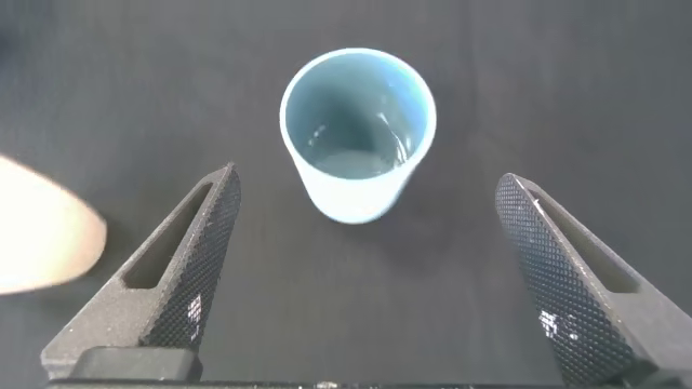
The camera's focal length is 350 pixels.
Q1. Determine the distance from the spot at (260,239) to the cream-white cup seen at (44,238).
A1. ~12.7 cm

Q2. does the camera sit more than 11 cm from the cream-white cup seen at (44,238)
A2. Yes

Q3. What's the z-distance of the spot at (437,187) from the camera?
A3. ~26.8 cm

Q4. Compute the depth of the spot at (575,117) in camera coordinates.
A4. ~29.2 cm

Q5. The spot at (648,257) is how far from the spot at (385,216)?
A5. ~19.1 cm

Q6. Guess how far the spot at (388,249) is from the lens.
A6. ~24.9 cm

